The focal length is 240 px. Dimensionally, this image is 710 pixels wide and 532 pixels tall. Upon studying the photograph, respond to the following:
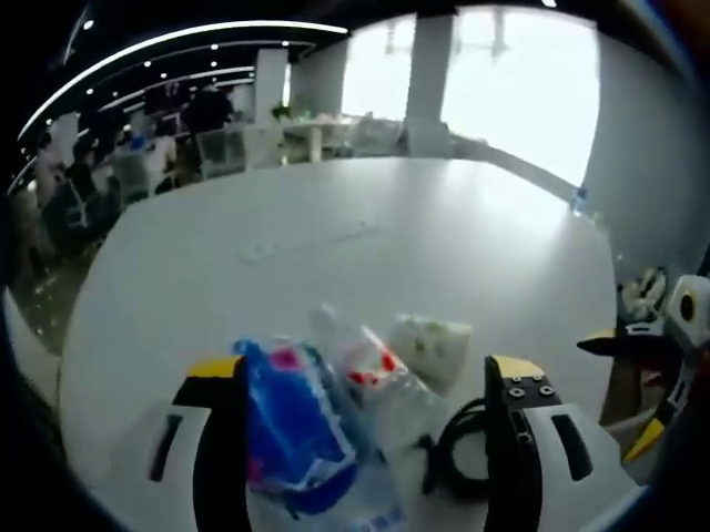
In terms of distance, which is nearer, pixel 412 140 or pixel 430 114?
pixel 412 140

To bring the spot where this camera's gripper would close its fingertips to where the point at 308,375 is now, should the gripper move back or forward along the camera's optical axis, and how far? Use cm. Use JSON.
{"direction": "forward", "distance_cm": 7.3}

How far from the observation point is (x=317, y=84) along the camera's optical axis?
4.126 meters

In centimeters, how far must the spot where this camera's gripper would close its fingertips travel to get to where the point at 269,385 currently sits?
10.9

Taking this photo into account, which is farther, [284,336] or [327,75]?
[327,75]

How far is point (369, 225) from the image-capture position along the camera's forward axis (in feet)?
1.667

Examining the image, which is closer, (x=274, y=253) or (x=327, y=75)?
(x=274, y=253)

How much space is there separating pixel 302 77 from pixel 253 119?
5.607 ft

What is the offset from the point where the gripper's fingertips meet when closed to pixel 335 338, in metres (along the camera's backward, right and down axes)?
(-0.139, -0.031, 0.042)

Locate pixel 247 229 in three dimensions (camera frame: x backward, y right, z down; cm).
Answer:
(-45.0, -24.4, -6.2)

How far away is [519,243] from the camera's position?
20.97 inches

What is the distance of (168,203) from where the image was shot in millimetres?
549

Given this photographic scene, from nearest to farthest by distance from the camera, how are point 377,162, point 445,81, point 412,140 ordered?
1. point 377,162
2. point 412,140
3. point 445,81

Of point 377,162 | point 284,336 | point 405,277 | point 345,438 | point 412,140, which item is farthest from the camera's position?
point 412,140

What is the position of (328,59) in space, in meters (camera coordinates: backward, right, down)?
(-3.541, -0.740, -4.176)

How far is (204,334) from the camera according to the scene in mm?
242

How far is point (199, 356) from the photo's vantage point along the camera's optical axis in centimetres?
21.5

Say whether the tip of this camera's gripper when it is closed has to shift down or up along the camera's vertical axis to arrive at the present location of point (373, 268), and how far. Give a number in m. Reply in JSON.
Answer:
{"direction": "up", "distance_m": 0.036}

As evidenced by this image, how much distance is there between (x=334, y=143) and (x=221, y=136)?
1.635 meters

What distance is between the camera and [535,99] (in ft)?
4.329

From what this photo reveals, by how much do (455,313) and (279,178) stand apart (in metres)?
0.682

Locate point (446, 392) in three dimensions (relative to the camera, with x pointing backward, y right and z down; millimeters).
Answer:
(-221, 91, 149)

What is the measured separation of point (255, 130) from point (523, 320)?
2.995 meters

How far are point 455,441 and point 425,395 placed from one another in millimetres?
64

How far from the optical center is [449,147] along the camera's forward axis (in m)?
1.504

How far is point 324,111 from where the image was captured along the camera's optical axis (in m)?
4.222

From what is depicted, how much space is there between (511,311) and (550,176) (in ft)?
6.505
